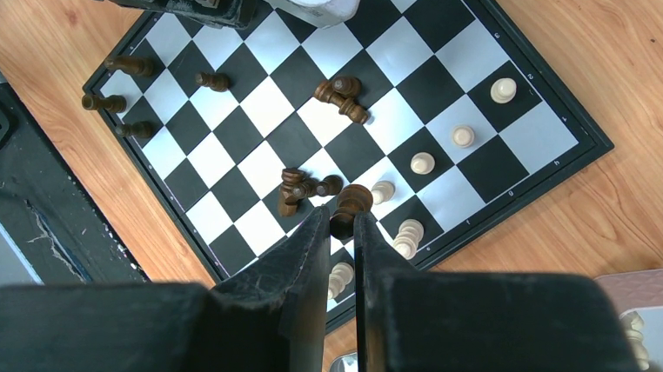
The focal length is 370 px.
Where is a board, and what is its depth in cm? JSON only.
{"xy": [429, 43], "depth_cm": 26.1}
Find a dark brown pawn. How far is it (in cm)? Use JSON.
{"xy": [113, 104], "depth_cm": 33.2}
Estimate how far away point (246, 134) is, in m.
0.308
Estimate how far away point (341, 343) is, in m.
0.327
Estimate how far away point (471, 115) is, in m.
0.259
